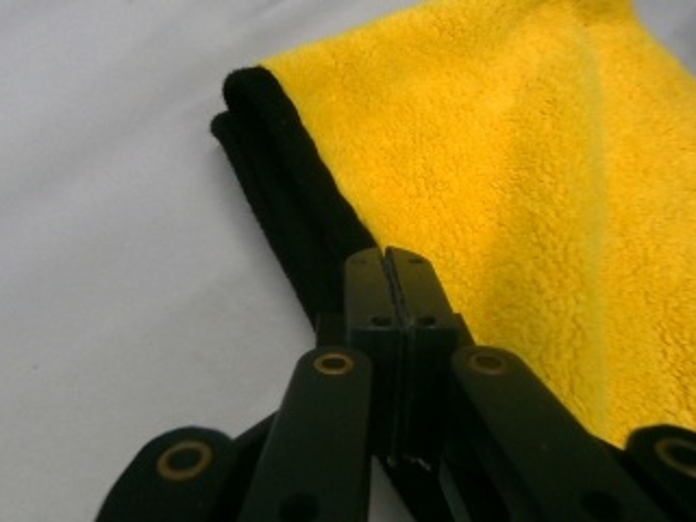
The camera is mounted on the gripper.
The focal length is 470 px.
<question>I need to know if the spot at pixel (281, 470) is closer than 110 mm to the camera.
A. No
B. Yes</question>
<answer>B. Yes</answer>
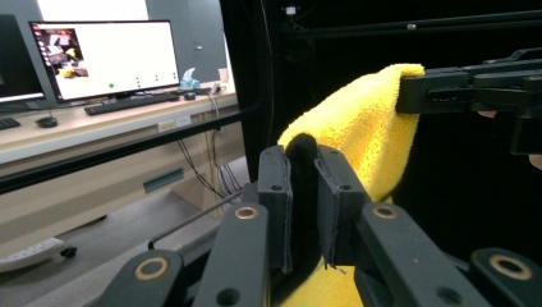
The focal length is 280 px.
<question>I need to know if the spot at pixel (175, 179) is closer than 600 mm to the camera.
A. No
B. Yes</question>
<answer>A. No</answer>
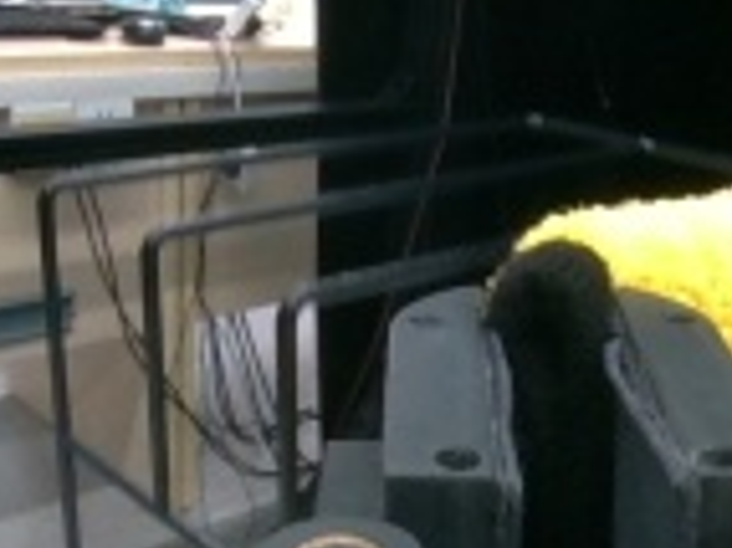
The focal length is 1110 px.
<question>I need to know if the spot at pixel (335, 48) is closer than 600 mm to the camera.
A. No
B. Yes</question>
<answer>A. No</answer>
